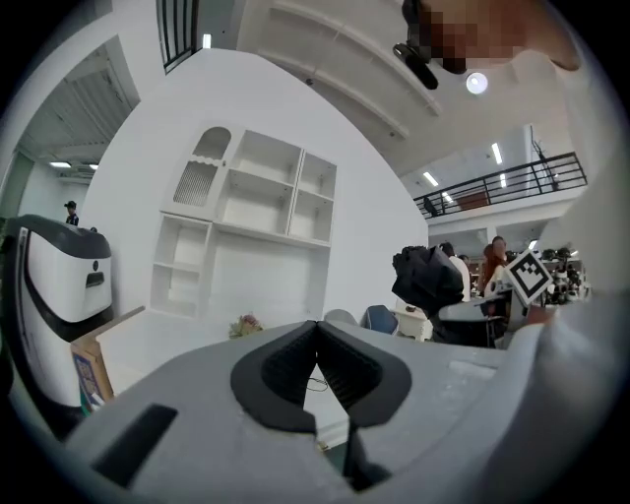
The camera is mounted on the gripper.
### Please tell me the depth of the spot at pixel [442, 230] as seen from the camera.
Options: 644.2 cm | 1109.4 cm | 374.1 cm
374.1 cm

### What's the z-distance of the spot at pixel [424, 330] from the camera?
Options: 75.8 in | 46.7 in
46.7 in

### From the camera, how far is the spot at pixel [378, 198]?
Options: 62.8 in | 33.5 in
62.8 in

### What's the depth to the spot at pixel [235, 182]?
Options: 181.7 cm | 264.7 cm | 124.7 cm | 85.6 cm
85.6 cm

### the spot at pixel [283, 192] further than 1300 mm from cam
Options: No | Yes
No

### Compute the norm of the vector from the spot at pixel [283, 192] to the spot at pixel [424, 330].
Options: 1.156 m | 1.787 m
1.787 m

